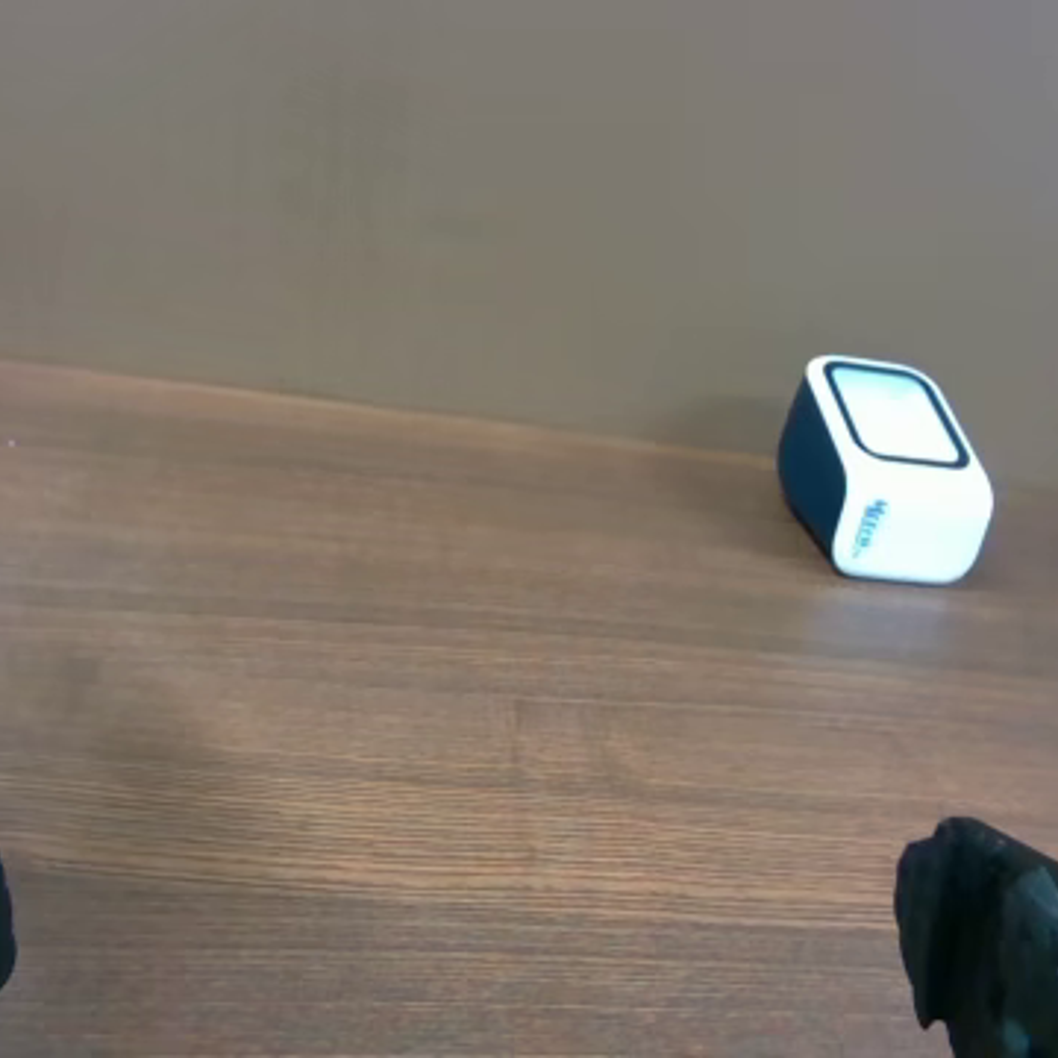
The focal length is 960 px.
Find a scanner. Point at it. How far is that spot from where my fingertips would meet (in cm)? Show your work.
Where the fingertips would meet: at (461, 868), depth ≈ 9.5 cm
Scanner: at (880, 468), depth ≈ 51.4 cm
Forward = object depth - fingertip depth = 51.4 - 9.5 = 41.9 cm
Right of the fingertips ≈ 22.2 cm
Down from the fingertips ≈ -6.7 cm
Straight-line distance = √(forward² + right² + down²) = √(41.9² + 22.2² + (-6.7)²) = 47.9 cm
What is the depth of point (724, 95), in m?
0.55
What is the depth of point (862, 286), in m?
0.61
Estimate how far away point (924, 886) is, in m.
0.10
